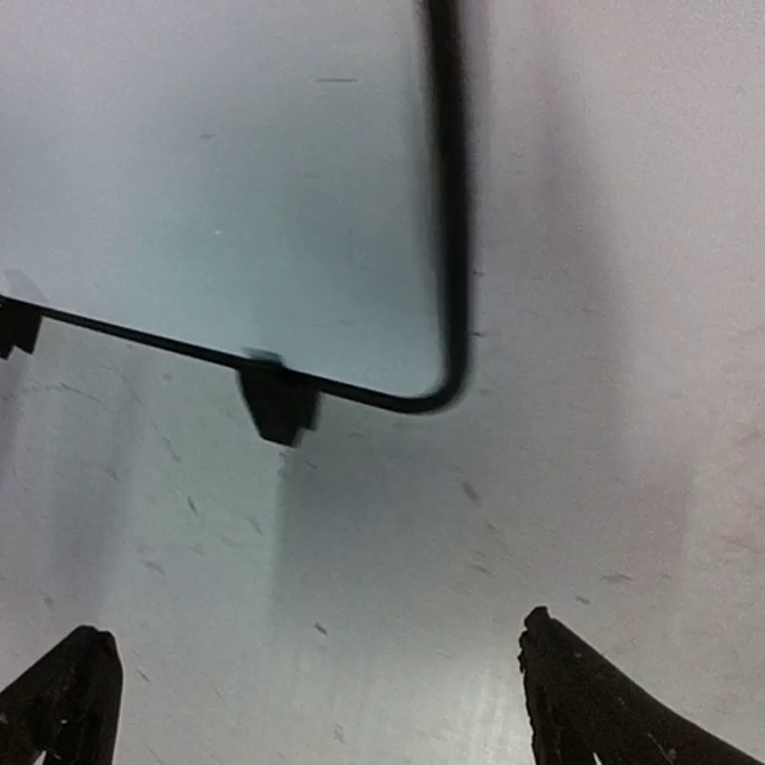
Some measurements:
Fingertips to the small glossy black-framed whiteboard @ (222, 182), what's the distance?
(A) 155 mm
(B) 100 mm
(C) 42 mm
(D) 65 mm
B
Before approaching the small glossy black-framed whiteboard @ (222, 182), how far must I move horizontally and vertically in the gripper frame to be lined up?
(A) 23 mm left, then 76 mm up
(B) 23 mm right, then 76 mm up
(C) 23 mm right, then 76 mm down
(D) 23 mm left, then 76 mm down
A
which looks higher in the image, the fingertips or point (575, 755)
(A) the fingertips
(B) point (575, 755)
A
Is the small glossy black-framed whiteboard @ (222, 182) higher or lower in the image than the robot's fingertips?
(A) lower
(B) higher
B
